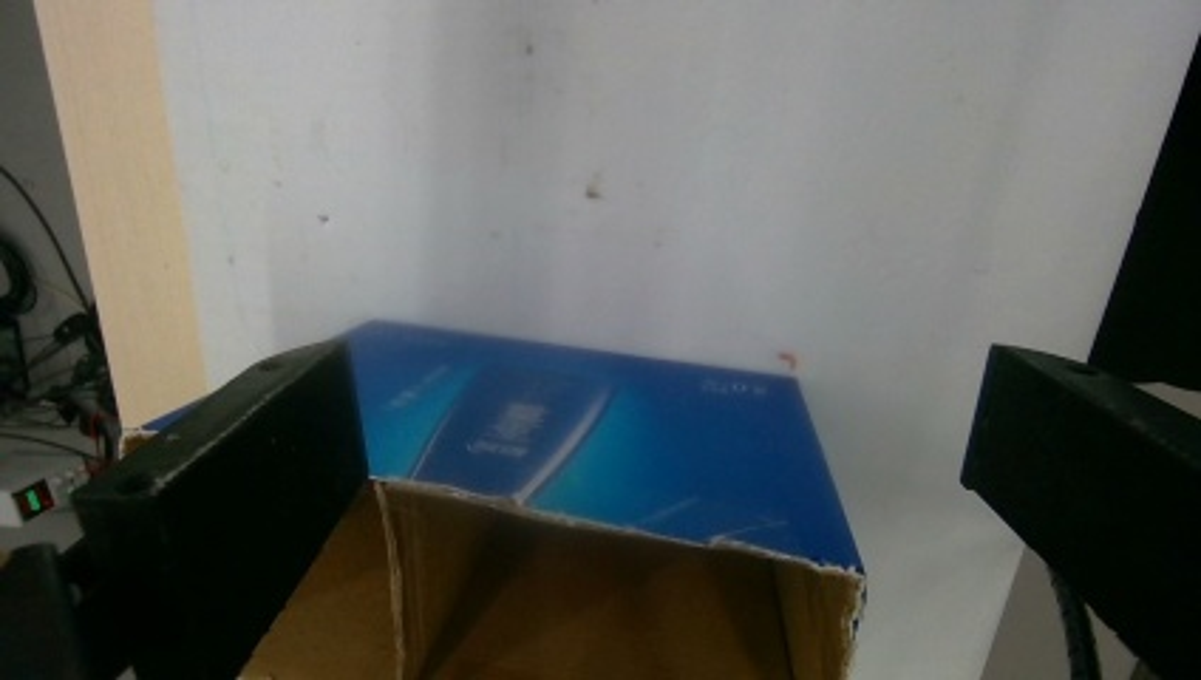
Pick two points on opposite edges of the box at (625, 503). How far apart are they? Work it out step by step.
Actual size ≈ 15.5 cm
Opposite edges: (381, 499), (839, 507)
Apparent size = √((839 - 381)² + (507 - 499)²) = 458 px
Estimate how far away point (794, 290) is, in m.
0.317
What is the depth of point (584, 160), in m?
0.314
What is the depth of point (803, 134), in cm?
29.4
